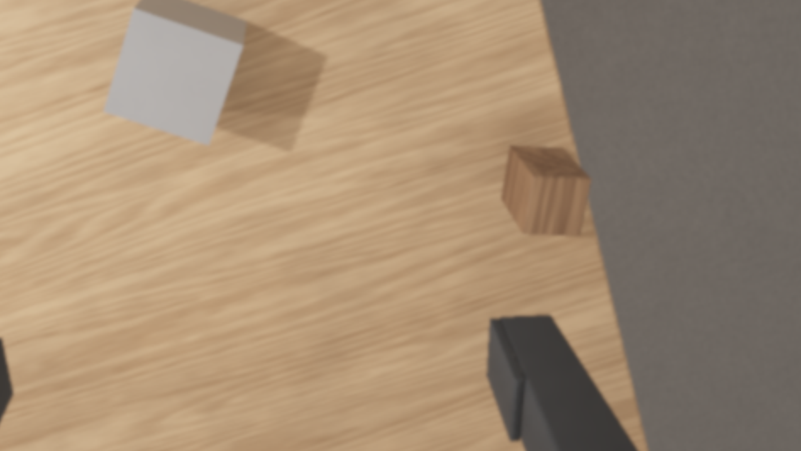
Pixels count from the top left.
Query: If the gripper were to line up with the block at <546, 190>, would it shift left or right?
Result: right
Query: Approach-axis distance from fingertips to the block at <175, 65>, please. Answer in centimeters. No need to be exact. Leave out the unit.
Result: 27
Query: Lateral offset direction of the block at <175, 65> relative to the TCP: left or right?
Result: left
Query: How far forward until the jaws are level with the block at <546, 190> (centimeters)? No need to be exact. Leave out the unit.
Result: 28
